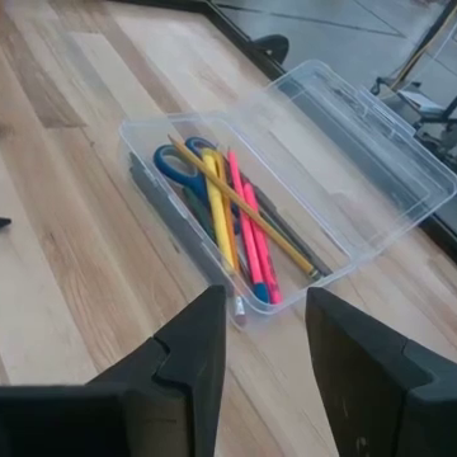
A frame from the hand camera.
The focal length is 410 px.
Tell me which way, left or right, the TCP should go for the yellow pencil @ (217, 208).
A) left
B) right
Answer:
A
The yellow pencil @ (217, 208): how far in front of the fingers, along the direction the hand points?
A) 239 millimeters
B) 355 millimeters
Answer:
A
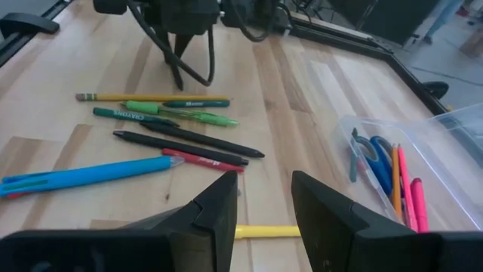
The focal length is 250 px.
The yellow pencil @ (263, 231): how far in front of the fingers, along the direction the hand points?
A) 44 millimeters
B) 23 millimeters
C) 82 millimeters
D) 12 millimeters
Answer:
C
